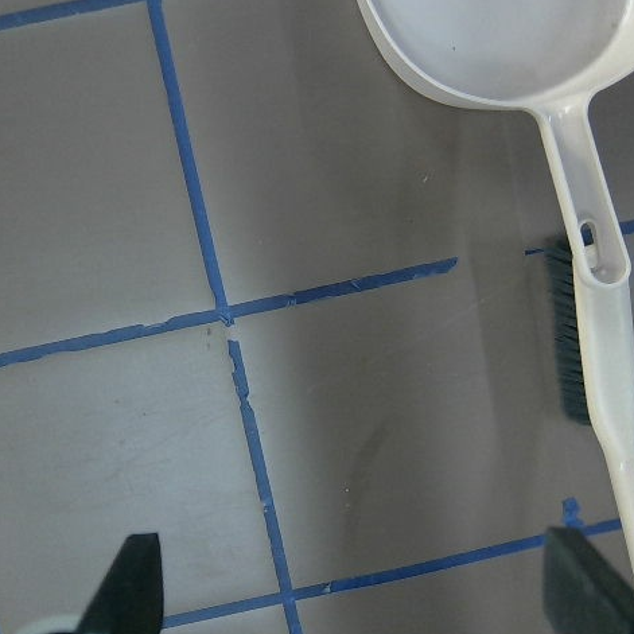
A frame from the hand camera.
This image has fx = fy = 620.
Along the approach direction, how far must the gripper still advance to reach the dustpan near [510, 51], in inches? Roughly 13.1 in ahead of the tips.
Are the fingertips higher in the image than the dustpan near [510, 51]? No.
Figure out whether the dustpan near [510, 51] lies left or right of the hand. Right.
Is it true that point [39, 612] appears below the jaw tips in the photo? Yes.
